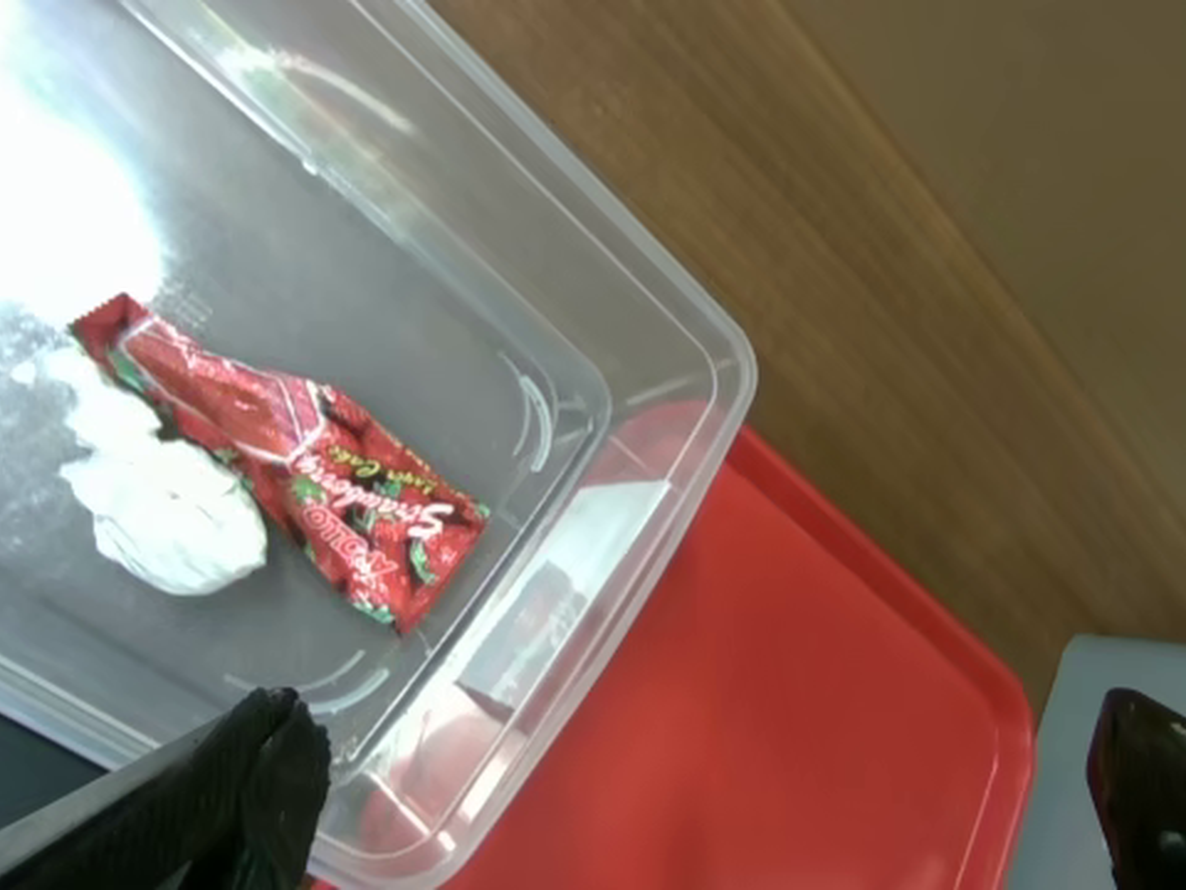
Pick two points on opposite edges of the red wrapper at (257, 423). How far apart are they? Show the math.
Real span ≈ 13.4 cm
Edge pixels: (111, 302), (446, 579)
Apparent span = √((446 − 111)² + (579 − 302)²) = 435 px
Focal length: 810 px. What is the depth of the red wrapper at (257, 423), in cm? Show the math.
Distance from the camera = focal length × real span / apparent span = 810 × 13.4 / 435 = 25.0 cm
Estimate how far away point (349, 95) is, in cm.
26.9
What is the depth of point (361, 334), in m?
0.293
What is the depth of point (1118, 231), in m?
0.462
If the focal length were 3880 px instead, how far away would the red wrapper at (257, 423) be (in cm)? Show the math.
Distance from the camera = focal length × real span / apparent span = 3880 × 13.4 / 435 = 119.5 cm
